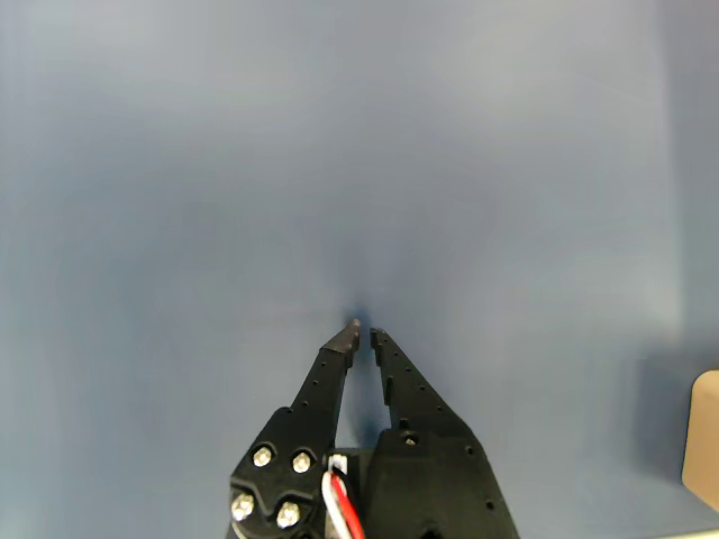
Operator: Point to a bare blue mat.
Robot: (338, 168)
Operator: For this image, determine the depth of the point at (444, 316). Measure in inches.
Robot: 5.8 inches
